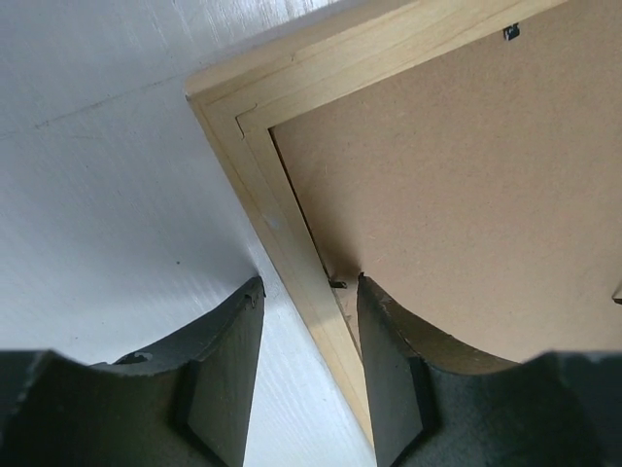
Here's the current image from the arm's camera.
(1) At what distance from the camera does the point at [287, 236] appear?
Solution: 135 mm.
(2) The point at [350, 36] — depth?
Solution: 99 mm.
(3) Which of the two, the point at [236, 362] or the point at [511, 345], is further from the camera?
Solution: The point at [511, 345].
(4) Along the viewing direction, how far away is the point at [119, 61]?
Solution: 92 mm.
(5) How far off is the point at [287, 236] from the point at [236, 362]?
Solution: 50 mm.
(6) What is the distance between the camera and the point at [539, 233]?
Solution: 176 mm.
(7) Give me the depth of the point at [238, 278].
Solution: 145 mm.
